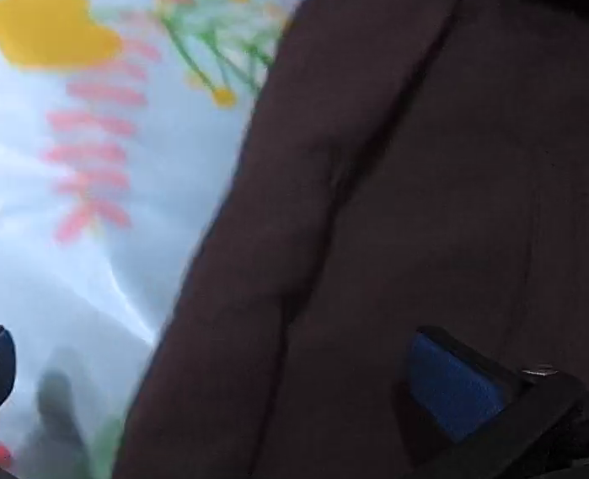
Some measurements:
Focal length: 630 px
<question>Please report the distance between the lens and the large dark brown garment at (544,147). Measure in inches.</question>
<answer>10.0 inches.</answer>
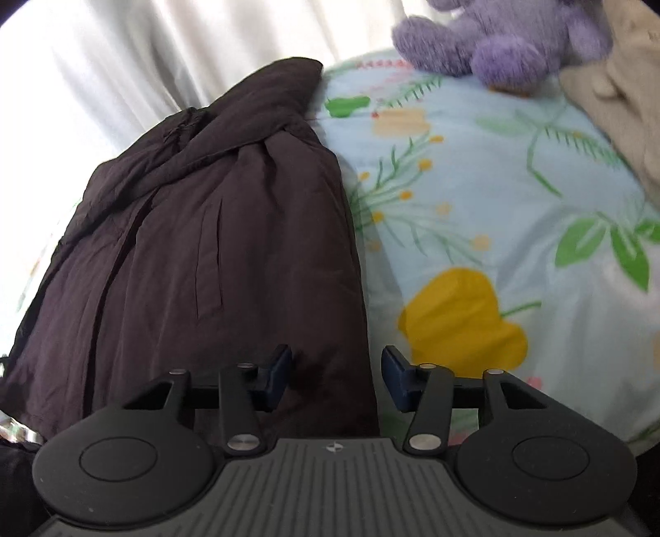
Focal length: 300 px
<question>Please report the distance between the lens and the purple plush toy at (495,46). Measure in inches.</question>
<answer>9.6 inches.</answer>
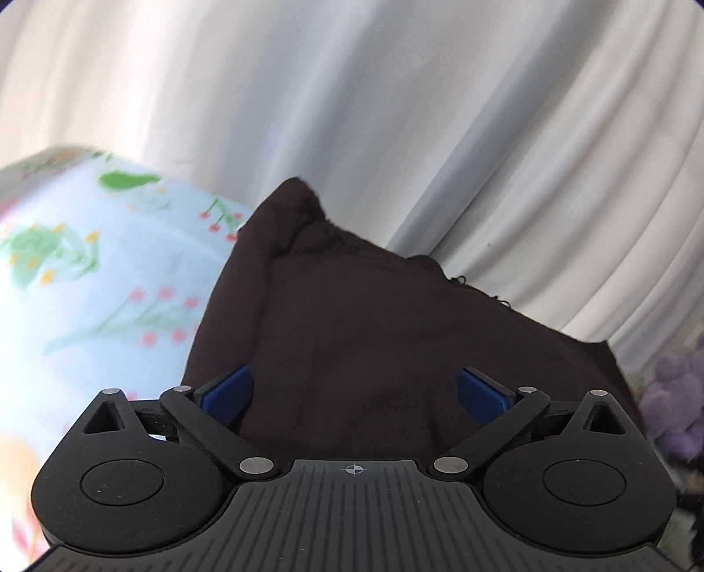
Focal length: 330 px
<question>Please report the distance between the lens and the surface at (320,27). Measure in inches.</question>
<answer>12.2 inches.</answer>
